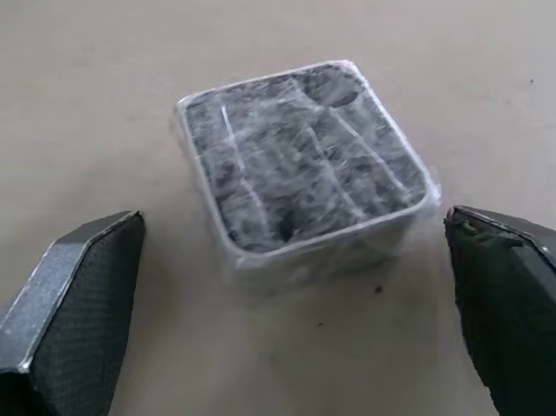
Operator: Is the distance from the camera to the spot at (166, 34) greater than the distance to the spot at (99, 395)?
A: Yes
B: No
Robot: A
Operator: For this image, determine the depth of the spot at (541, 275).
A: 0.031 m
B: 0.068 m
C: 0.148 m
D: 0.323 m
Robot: B
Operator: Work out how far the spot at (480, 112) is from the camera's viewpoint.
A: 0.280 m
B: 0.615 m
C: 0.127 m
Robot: C
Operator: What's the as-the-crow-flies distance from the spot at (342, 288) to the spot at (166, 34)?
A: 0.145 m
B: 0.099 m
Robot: B
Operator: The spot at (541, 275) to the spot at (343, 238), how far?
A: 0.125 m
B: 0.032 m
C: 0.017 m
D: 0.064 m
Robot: B
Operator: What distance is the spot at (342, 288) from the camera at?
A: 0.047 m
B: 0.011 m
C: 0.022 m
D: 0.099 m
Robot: D
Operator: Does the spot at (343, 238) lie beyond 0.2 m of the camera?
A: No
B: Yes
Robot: A
